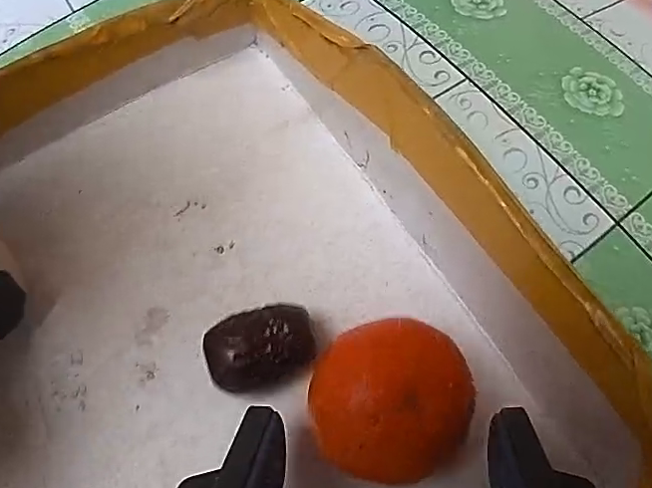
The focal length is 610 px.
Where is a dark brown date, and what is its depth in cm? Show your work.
Pixel: (256, 346)
Opposite edges: (206, 363), (318, 335)
Span in the image = sqrt((318 - 206)^2 + (363 - 335)^2) = 115 px
True span ≈ 2.6 cm
Distance from the camera = focal length * true span / span in the image = 610 * 2.6 / 115 = 13.8 cm
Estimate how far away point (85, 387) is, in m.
0.141
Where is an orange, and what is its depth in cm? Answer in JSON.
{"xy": [391, 400], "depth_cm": 11.6}
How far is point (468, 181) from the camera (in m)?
0.127
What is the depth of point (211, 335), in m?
0.136
